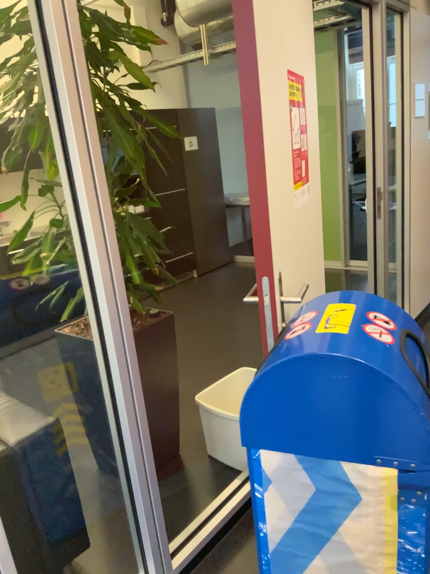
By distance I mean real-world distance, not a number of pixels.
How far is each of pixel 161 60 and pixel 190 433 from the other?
1563 mm

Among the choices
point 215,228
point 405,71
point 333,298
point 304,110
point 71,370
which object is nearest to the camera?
point 333,298

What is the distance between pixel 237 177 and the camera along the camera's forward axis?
204cm

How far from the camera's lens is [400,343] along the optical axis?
40.2 inches

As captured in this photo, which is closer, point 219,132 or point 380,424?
point 380,424

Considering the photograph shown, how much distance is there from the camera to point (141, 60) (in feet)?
6.07

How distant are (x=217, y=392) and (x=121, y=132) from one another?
1.30 metres

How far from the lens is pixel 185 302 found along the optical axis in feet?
6.68

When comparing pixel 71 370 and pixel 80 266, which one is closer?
pixel 80 266

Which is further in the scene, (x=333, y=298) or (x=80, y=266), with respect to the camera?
(x=80, y=266)

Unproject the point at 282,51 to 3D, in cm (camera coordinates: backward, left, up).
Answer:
(-150, -21, 72)

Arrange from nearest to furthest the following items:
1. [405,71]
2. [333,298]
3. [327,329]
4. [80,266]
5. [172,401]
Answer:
[327,329], [333,298], [80,266], [172,401], [405,71]

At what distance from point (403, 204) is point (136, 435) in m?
2.55

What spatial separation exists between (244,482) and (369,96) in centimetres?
214

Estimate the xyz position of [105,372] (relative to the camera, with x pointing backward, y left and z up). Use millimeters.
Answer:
(-1438, 327, -274)

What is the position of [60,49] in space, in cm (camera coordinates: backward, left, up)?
(-117, 38, 56)

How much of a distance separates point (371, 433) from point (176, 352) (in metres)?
1.26

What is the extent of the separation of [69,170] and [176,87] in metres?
0.77

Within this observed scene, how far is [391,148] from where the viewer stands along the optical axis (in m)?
3.13

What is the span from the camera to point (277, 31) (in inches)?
59.6

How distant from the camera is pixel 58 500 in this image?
65.2 inches

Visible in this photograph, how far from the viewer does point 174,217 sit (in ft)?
6.38

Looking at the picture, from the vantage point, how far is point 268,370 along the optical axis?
0.97 metres
